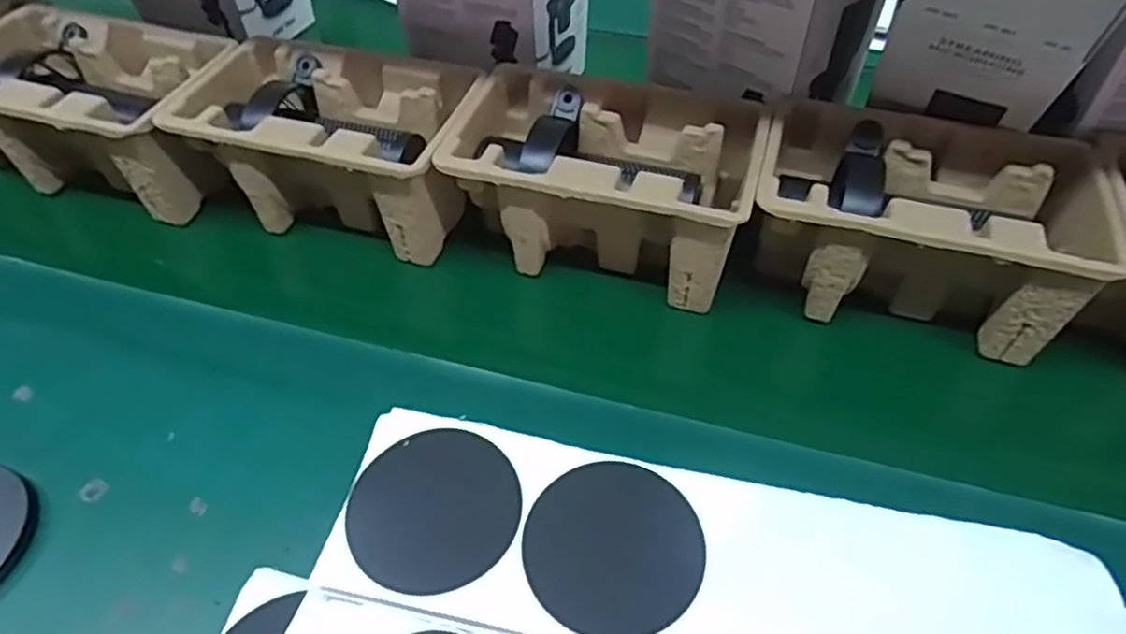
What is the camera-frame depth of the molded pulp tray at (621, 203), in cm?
55.9
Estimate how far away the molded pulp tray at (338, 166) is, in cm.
59.8
